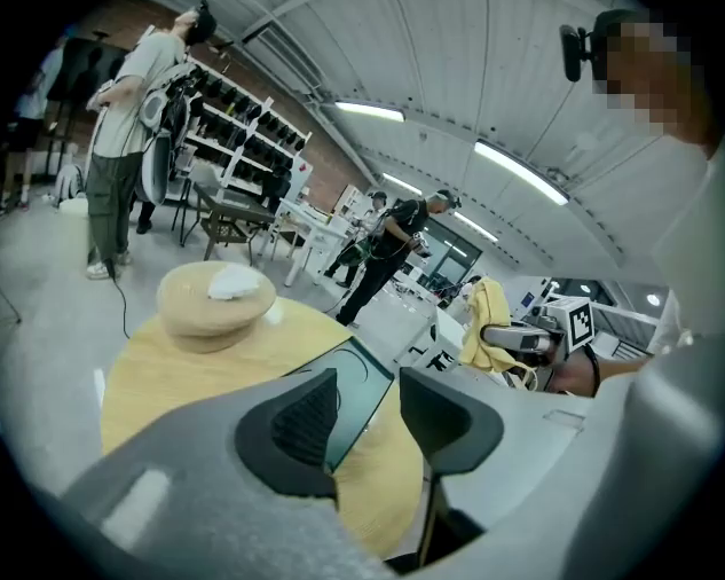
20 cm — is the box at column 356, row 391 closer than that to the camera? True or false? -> False
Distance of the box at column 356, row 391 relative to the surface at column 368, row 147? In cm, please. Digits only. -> 552.2
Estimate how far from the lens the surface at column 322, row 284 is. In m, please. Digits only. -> 2.518
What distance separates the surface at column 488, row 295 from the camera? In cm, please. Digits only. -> 21.4
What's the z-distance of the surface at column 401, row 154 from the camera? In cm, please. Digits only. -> 345.2
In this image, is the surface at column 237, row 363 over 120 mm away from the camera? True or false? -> True
